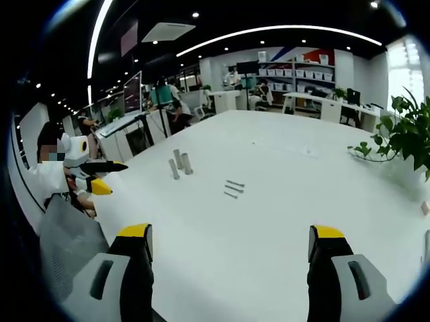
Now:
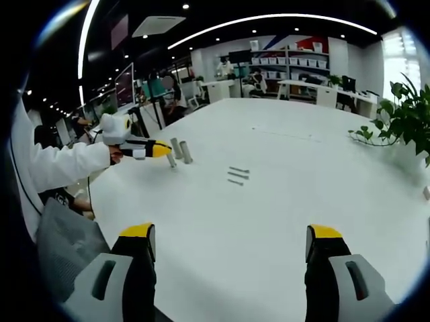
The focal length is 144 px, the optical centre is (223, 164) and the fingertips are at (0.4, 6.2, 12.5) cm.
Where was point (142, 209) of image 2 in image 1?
[143, 213]
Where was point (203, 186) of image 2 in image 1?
[200, 196]
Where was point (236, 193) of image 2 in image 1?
[231, 205]
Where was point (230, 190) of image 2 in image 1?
[226, 202]
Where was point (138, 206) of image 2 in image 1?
[140, 210]
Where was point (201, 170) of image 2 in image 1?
[200, 181]
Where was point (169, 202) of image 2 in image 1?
[168, 208]
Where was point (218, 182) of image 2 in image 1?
[214, 194]
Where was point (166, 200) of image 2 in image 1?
[165, 207]
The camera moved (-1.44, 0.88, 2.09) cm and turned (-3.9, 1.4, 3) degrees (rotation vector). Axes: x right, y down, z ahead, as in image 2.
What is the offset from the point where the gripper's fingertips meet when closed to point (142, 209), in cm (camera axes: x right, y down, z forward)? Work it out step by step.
Match in image 1: (143, 213)
Lens distortion: too large to triangulate
Depth by eye ~ 27.8 cm
Right of the camera ~ -18.5 cm
Down from the camera ~ 10.3 cm
From the fingertips = (right, down, depth) - fingertips = (-18.5, 10.3, 27.8) - (0.4, 6.2, 12.5) = (-18.9, 4.1, 15.3) cm
Is that point where the fingertips would close? no
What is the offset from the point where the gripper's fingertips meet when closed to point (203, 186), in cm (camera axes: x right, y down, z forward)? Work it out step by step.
Match in image 1: (200, 196)
Lens distortion: small
Without the rotation = (200, 196) rotated by (3.9, -1.4, -3) degrees = (198, 187)
Disparity in x = 198 - 203 = -5 px, too small to triangulate
Depth by eye ~ 31.8 cm
Right of the camera ~ -4.6 cm
Down from the camera ~ 4.9 cm
From the fingertips = (right, down, depth) - fingertips = (-4.6, 4.9, 31.8) - (0.4, 6.2, 12.5) = (-5.0, -1.3, 19.3) cm
Is that point where the fingertips would close? no
